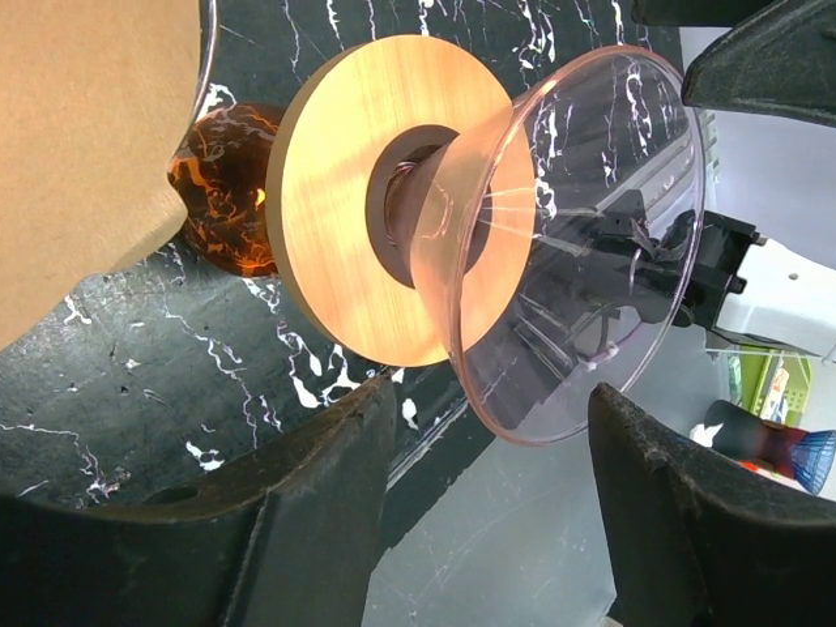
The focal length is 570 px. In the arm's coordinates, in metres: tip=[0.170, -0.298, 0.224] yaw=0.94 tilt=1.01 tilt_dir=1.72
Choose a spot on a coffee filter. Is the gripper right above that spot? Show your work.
Coffee filter: at (46, 170)
Where the gripper would land: (343, 339)
Offset right in the image ≈ -0.083 m
Offset up in the image ≈ 0.054 m
Image right, in the arm's axes = (cos(yaw), sin(yaw)) = (cos(0.94), sin(0.94)) = (0.590, 0.808)
Image up, in the arm's axes = (-sin(yaw), cos(yaw)) = (-0.808, 0.590)
Move = offset right · image right + offset up · image up = -0.083 · (0.590, 0.808) + 0.054 · (-0.808, 0.590) = (-0.093, -0.035) m
Target = tip + move = (0.170, -0.298) + (-0.093, -0.035) = (0.077, -0.333) m
Distance to move = √((-0.093)² + (-0.035)²) = 0.099 m
Lined up (within 0.02 m)? 0.099 ≥ 0.02, so no
